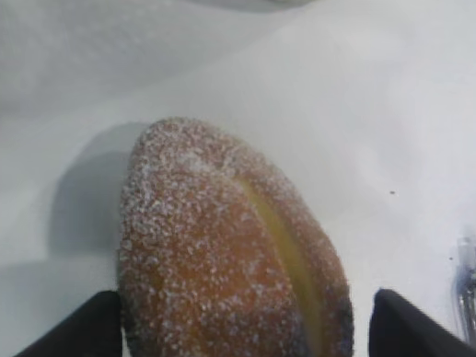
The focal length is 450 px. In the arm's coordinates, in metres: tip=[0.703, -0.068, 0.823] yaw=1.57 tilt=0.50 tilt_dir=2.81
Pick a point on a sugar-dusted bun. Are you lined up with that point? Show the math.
Sugar-dusted bun: pixel (229, 292)
Going straight down, the gripper lands at: (246, 322)
Gap right in the image: about -0.008 m
Gap up in the image: about 0.010 m
Image right, in the arm's axes = (cos(yaw), sin(yaw)) = (cos(1.57), sin(1.57)) = (0.001, 1.000)
Image up, in the arm's axes = (-sin(yaw), cos(yaw)) = (-1.000, 0.001)
Move = gap right * image right + gap up * image up = -0.008 * (0.001, 1.000) + 0.010 * (-1.000, 0.001) = (-0.010, -0.008) m
Goal = tip + move = (0.703, -0.068) + (-0.010, -0.008) = (0.693, -0.076) m
Distance to move = sqrt((-0.010)^2 + (-0.008)^2) = 0.013 m
Lined up (within 0.02 m)? 0.013 < 0.02, so yes
